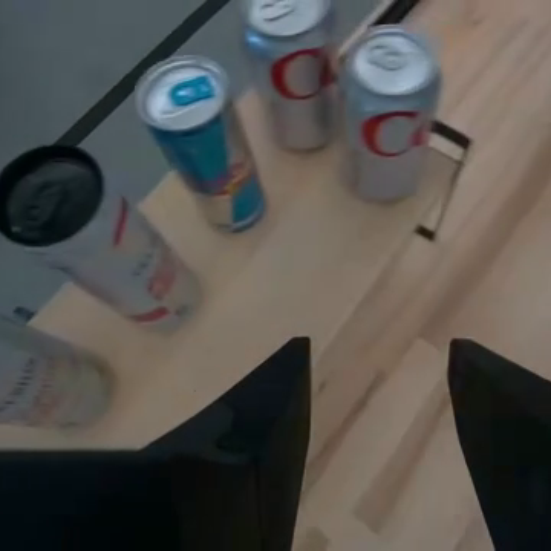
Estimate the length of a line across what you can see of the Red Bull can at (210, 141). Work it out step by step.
Physical size ~ 4.7 cm
Opposite edges: (171, 162), (240, 127)
Size in pixels = sqrt((240 - 171)**2 + (162 - 127)**2) = 77 px
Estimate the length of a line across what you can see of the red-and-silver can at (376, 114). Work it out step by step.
Physical size ~ 5.5 cm
Opposite edges: (345, 114), (433, 114)
Size in pixels = 433 - 345 = 88 px
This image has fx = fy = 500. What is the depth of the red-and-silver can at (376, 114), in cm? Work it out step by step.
Distance = focal length * physical size / size in pixels = 500 * 5.5 / 88 = 31.2 cm
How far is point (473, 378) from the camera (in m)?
0.091
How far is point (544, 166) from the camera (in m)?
0.577
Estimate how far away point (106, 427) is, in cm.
34.2
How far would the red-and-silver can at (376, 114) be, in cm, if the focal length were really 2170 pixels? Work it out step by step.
Distance = focal length * physical size / size in pixels = 2170 * 5.5 / 88 = 135.6 cm
